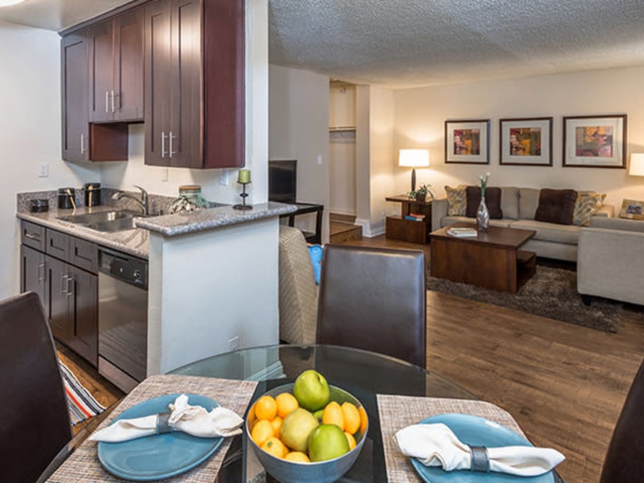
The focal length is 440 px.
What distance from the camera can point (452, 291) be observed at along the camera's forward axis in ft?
14.2

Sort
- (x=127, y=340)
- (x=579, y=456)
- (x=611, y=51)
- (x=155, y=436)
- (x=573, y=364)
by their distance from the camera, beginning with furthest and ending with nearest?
(x=611, y=51), (x=573, y=364), (x=127, y=340), (x=579, y=456), (x=155, y=436)

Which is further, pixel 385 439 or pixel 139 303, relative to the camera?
pixel 139 303

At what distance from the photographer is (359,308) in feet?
5.72

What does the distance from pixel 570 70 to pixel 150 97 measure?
514 centimetres

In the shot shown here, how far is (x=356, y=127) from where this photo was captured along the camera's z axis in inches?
276

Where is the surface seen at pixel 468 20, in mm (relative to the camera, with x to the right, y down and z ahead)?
(1146, -1722, 3409)

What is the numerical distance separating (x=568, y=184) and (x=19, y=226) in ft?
19.9

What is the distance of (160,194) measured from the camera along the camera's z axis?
10.8 feet

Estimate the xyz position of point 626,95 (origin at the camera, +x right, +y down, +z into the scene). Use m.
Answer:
(3.68, -1.76, 5.23)

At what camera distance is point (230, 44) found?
2459 mm

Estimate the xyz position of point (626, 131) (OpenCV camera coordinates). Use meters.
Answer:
(3.69, -1.33, 5.26)

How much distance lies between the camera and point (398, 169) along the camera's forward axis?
736 centimetres

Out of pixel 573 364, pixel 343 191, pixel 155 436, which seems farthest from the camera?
pixel 343 191

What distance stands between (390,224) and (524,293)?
277 centimetres

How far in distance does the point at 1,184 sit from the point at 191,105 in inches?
74.7

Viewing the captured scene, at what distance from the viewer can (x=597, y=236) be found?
12.1ft

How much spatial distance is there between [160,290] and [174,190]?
1339 millimetres

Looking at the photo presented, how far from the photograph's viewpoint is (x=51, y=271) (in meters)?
2.99

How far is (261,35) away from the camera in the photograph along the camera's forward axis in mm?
2579

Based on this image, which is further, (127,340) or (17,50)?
(17,50)

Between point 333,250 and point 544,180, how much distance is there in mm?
5198
